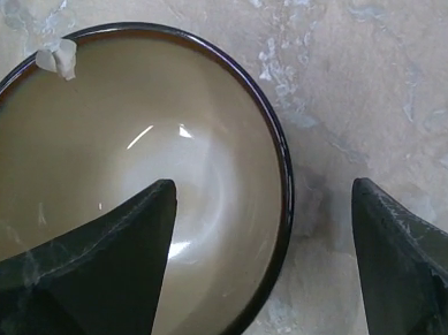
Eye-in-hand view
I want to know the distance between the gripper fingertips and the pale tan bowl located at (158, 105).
about 64 mm

